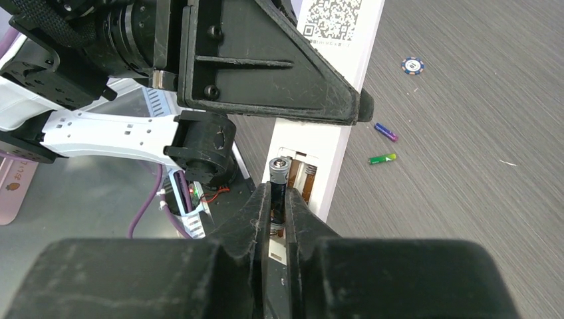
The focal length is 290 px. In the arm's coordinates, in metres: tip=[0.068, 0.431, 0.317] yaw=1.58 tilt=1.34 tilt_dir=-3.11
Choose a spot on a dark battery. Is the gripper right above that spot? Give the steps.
Dark battery: pixel (279, 174)
Where the gripper would land: (277, 192)
Gap right in the picture ~ 0.003 m
Gap up in the picture ~ 0.004 m
Picture right, in the arm's axes = (cos(yaw), sin(yaw)) = (cos(1.58), sin(1.58)) = (-0.009, 1.000)
Picture up, in the arm's axes = (-sin(yaw), cos(yaw)) = (-1.000, -0.009)
Move = gap right * picture right + gap up * picture up = 0.003 * (-0.009, 1.000) + 0.004 * (-1.000, -0.009) = (-0.004, 0.003) m
Goal = tip + move = (0.068, 0.431) + (-0.004, 0.003) = (0.064, 0.434) m
Distance to move = sqrt((-0.004)**2 + 0.003**2) = 0.005 m
Lined up (within 0.02 m)? 0.005 < 0.02, so yes
